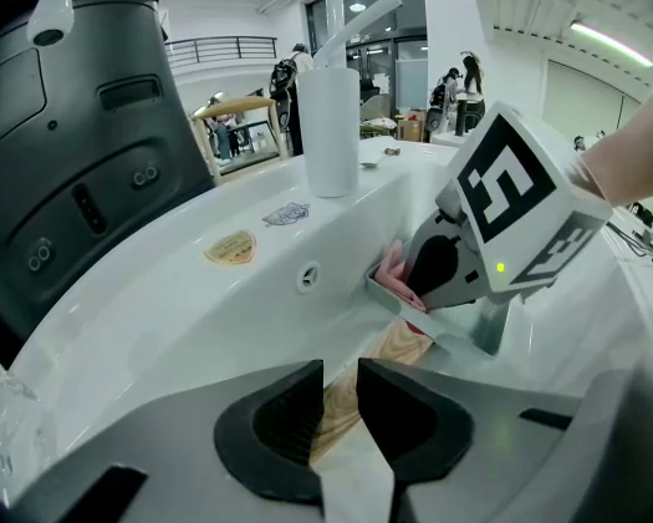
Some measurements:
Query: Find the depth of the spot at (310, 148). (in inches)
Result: 6.2
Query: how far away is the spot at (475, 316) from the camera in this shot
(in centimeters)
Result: 19.3
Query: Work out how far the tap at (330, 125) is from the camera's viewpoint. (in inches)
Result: 5.5
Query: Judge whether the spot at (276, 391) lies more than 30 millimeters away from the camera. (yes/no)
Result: yes
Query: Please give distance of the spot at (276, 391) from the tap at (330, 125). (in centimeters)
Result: 18.5
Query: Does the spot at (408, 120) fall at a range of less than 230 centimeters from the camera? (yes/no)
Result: no
